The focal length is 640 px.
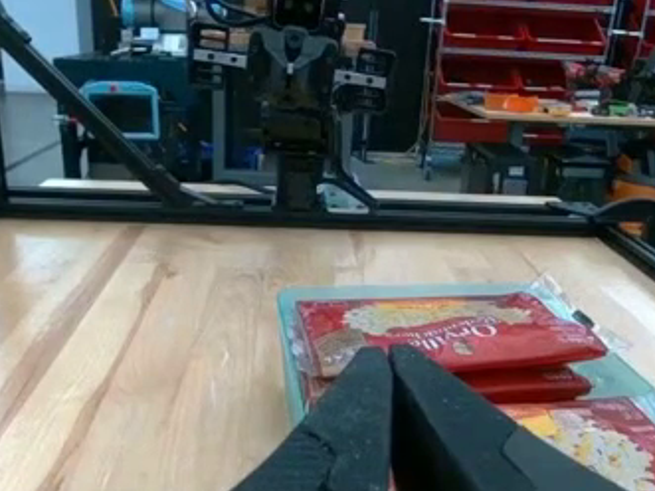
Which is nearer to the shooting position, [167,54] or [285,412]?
[285,412]

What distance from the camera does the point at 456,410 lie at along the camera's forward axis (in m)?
0.078

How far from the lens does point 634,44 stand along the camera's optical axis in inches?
175.72

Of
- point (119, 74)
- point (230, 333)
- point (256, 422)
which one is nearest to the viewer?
point (256, 422)

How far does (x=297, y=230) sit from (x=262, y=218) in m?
0.045

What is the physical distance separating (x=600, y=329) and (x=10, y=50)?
25.38 inches

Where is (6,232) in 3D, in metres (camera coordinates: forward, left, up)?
(0.697, 0.353, 0.014)

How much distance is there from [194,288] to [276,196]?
24.2 centimetres

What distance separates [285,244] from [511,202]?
13.18 inches

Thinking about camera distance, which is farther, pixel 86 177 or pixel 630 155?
pixel 630 155

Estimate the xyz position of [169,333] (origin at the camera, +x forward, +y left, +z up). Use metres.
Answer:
(0.497, 0.124, -0.069)

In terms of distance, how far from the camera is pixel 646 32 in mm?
4496

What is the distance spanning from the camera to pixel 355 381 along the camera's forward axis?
0.089m

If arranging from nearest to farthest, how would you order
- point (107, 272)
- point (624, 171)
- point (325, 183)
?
1. point (107, 272)
2. point (325, 183)
3. point (624, 171)

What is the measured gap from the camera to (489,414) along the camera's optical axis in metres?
0.077

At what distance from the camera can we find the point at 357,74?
0.579 meters

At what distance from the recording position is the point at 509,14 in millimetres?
4408

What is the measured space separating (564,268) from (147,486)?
496 millimetres

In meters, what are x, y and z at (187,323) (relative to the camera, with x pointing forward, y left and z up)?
(0.516, 0.114, -0.063)

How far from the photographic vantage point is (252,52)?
55.1 cm

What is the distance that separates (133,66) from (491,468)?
9.347 ft

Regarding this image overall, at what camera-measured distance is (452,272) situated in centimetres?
64.9

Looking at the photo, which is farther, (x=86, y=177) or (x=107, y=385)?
(x=86, y=177)
